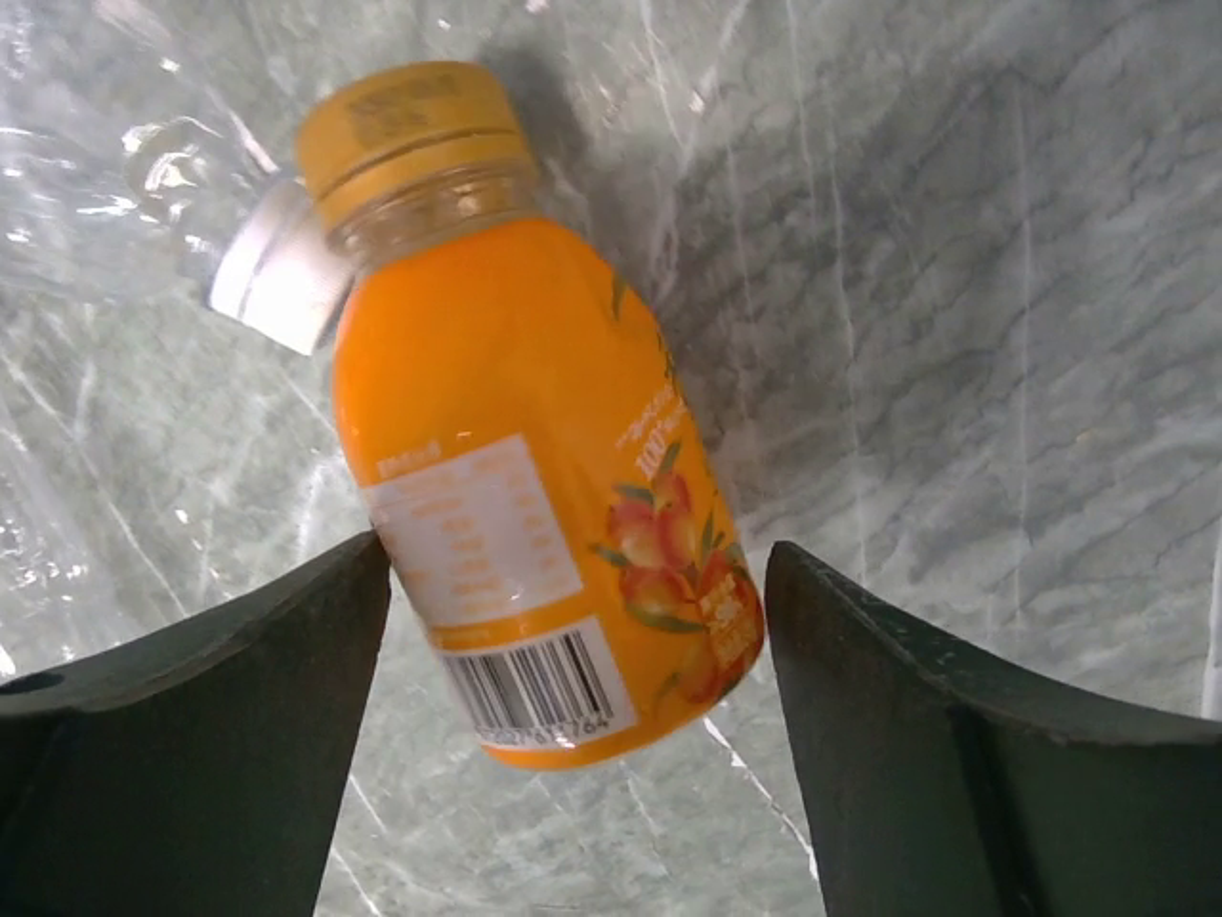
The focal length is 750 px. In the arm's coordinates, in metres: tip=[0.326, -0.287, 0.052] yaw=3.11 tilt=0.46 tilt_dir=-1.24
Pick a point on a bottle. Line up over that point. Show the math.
Bottle: at (524, 449)
Spot straight below the gripper: (578, 552)
Offset right in the picture ≈ -0.003 m
Offset up in the picture ≈ 0.032 m
Picture right, in the arm's axes = (cos(yaw), sin(yaw)) = (cos(3.11), sin(3.11)) = (-1.000, 0.032)
Picture up, in the arm's axes = (-sin(yaw), cos(yaw)) = (-0.032, -1.000)
Move = offset right × picture right + offset up × picture up = -0.003 × (-1.000, 0.032) + 0.032 × (-0.032, -1.000) = (0.002, -0.032) m
Target = tip + move = (0.326, -0.287) + (0.002, -0.032) = (0.328, -0.319) m
Length of the move = √(0.002² + (-0.032)²) = 0.032 m
Lined up already (within 0.02 m)? 0.032 ≥ 0.02, so no
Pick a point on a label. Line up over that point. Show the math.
Label: at (468, 530)
Spot straight below the gripper: (578, 552)
Offset right in the picture ≈ -0.012 m
Offset up in the picture ≈ 0.020 m
Picture right, in the arm's axes = (cos(yaw), sin(yaw)) = (cos(3.11), sin(3.11)) = (-1.000, 0.032)
Picture up, in the arm's axes = (-sin(yaw), cos(yaw)) = (-0.032, -1.000)
Move = offset right × picture right + offset up × picture up = -0.012 × (-1.000, 0.032) + 0.020 × (-0.032, -1.000) = (0.011, -0.020) m
Target = tip + move = (0.326, -0.287) + (0.011, -0.020) = (0.337, -0.307) m
Length of the move = √(0.011² + (-0.020)²) = 0.023 m
Lined up already (within 0.02 m)? 0.023 ≥ 0.02, so no
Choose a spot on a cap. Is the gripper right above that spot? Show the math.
Cap: at (405, 125)
Spot straight below the gripper: (578, 552)
Offset right in the picture ≈ -0.027 m
Offset up in the picture ≈ 0.077 m
Picture right, in the arm's axes = (cos(yaw), sin(yaw)) = (cos(3.11), sin(3.11)) = (-1.000, 0.032)
Picture up, in the arm's axes = (-sin(yaw), cos(yaw)) = (-0.032, -1.000)
Move = offset right × picture right + offset up × picture up = -0.027 × (-1.000, 0.032) + 0.077 × (-0.032, -1.000) = (0.025, -0.078) m
Target = tip + move = (0.326, -0.287) + (0.025, -0.078) = (0.351, -0.365) m
Length of the move = √(0.025² + (-0.078)²) = 0.082 m
Lined up (within 0.02 m)? 0.082 ≥ 0.02, so no
